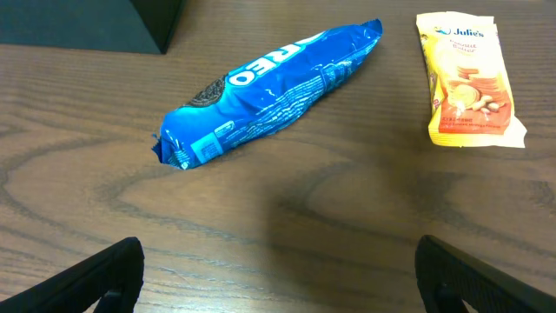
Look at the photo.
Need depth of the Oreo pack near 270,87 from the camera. 19.4 centimeters
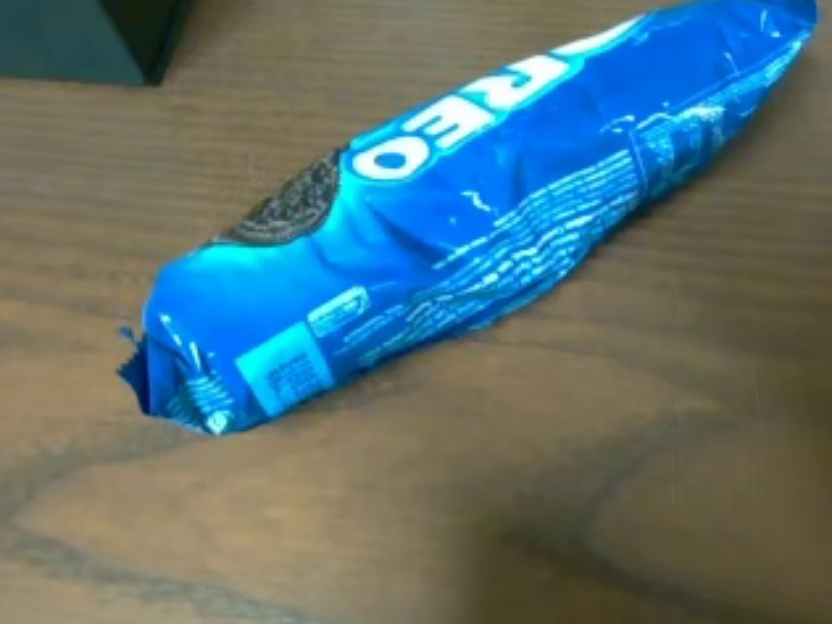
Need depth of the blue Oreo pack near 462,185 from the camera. 19.4 centimeters
